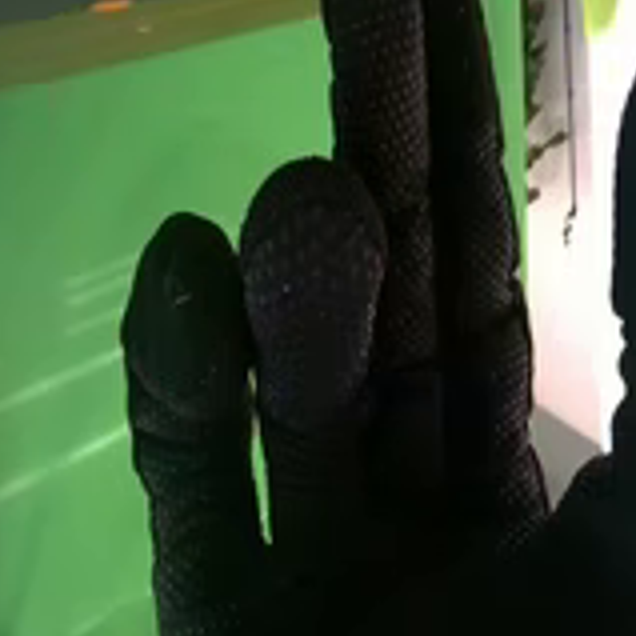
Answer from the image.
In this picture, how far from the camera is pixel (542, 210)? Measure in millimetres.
Around 2386 millimetres.
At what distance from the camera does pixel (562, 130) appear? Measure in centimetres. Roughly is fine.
Around 230 centimetres.
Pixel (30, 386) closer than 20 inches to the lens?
No.
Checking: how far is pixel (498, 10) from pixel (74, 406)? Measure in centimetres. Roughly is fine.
Around 124 centimetres.
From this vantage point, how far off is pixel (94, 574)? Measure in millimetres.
Around 1224 millimetres.
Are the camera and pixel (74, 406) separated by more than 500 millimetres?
Yes.
